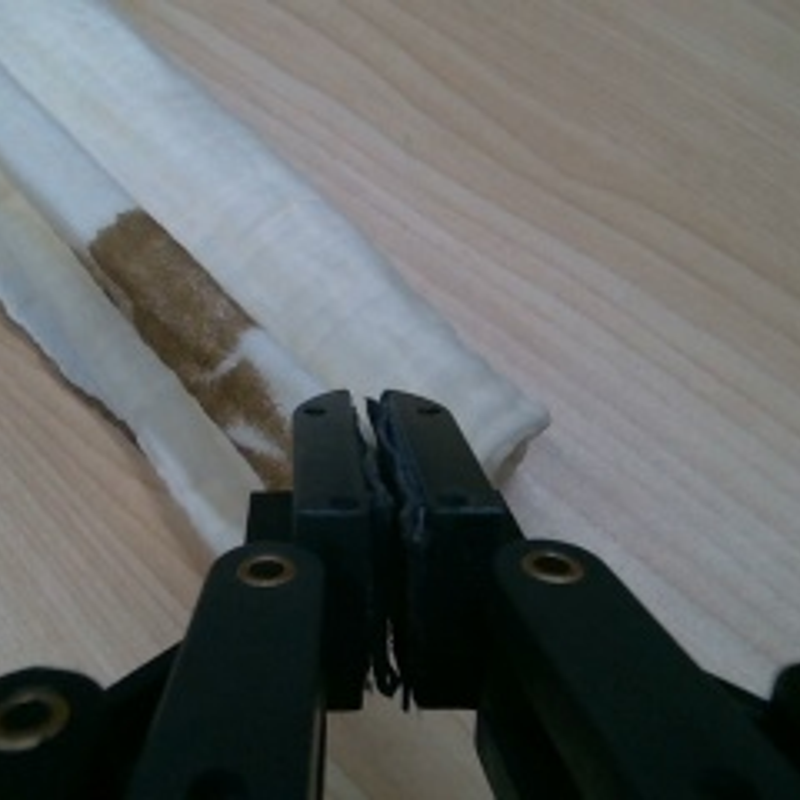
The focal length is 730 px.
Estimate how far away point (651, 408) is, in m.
0.153
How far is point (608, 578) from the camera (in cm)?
6.7
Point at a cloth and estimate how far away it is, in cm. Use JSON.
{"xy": [91, 265], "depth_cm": 16.9}
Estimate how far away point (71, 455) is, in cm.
15.3
